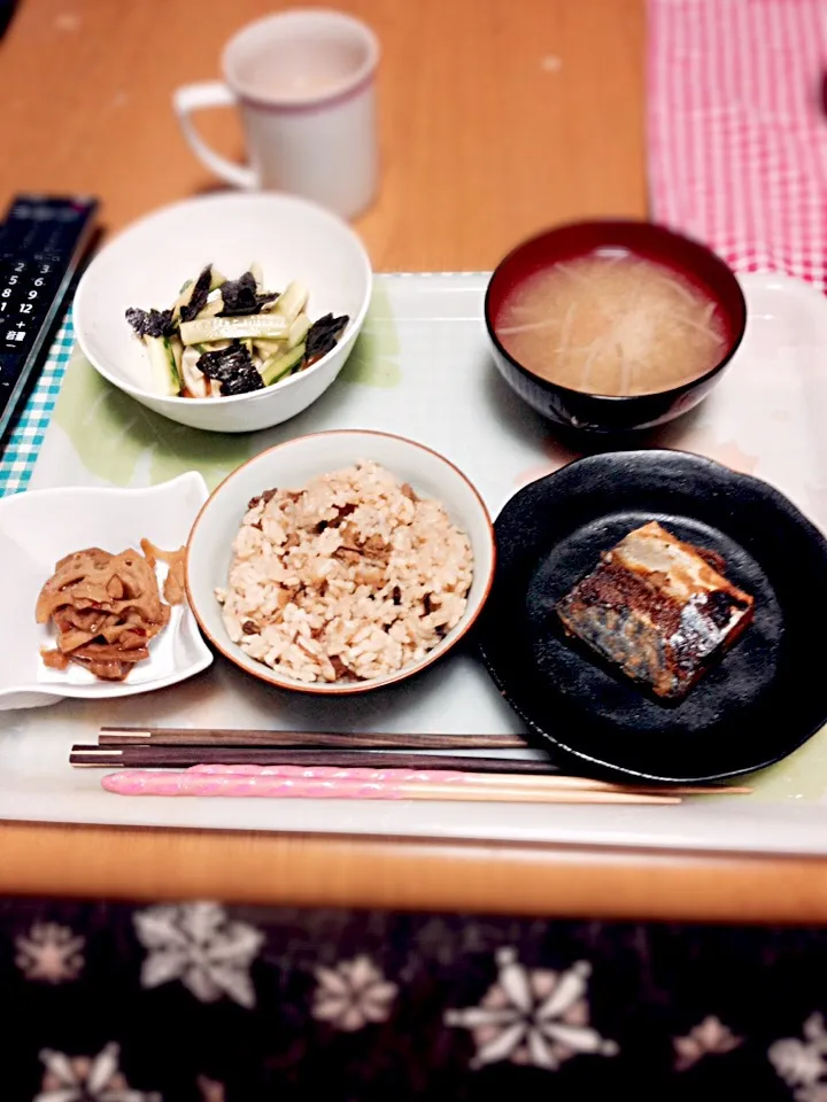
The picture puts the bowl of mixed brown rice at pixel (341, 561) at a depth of 53 cm.
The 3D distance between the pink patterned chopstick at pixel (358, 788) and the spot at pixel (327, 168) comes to 37 cm.
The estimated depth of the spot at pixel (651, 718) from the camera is 50 cm.
